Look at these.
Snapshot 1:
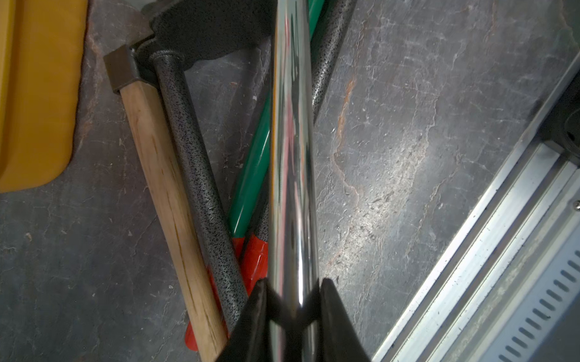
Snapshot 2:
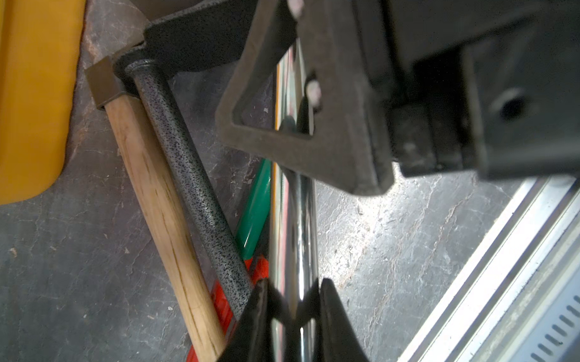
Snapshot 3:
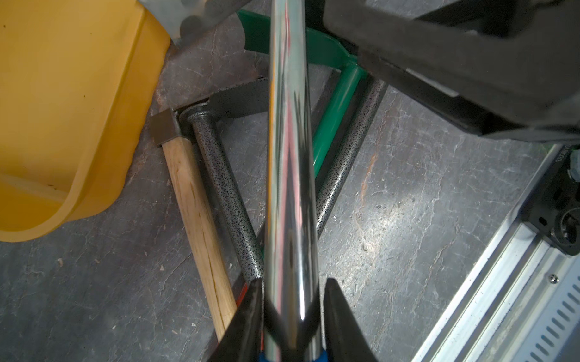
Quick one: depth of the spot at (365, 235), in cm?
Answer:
24 cm
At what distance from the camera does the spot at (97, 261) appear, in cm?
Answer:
24 cm
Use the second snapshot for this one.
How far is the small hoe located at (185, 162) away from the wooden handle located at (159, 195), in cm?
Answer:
3 cm
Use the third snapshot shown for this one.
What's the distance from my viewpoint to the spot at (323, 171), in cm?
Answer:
24 cm
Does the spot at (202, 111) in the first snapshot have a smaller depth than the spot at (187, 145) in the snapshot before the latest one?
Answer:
no
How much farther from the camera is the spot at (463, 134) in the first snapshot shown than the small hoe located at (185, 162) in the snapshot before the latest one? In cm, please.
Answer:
4 cm
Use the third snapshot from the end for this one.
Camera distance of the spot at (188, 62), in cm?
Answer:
19 cm
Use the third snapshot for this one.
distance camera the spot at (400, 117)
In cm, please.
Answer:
25 cm
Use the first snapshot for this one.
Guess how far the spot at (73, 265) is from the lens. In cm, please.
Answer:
23 cm
